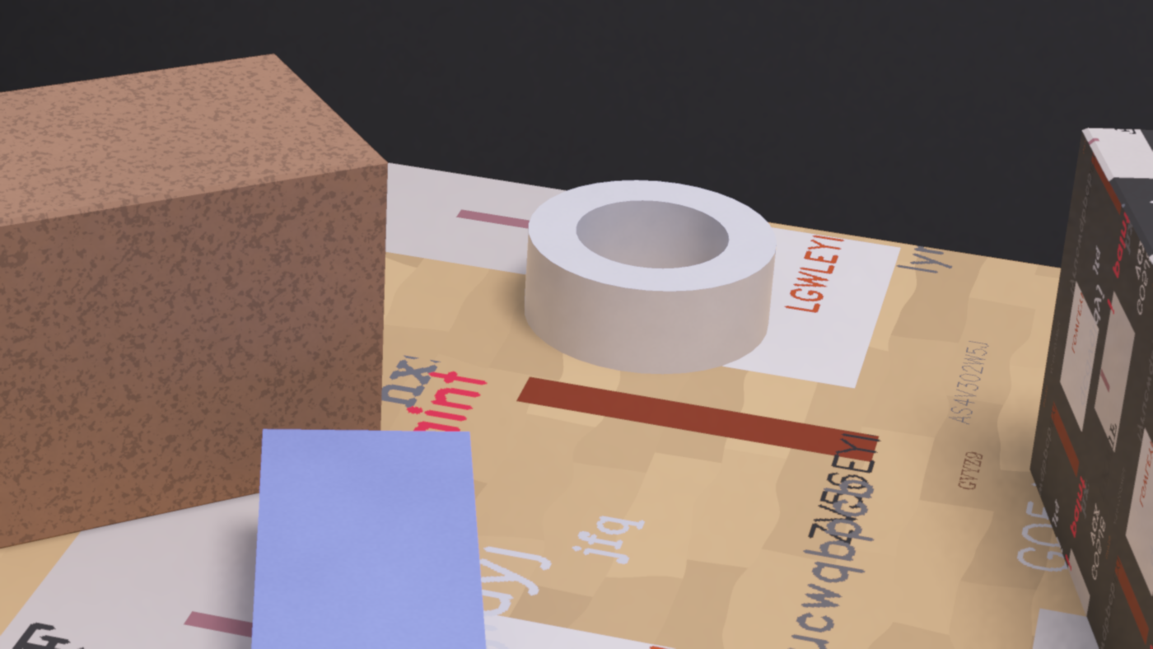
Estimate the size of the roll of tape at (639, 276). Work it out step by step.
Physical size ≈ 5.1 cm
Edges: (527, 267), (772, 287)
Apparent size = √((772 − 527)² + (287 − 267)²) = 246 px
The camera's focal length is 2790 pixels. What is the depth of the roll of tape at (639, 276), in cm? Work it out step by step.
Depth = focal length × physical size ÷ apparent size = 2790 × 5.1 ÷ 246 = 57.8 cm
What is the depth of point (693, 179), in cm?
87.0
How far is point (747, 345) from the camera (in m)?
0.574
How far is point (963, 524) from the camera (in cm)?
52.2
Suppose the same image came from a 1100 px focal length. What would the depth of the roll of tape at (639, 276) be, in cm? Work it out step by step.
Depth = focal length × physical size ÷ apparent size = 1100 × 5.1 ÷ 246 = 22.8 cm
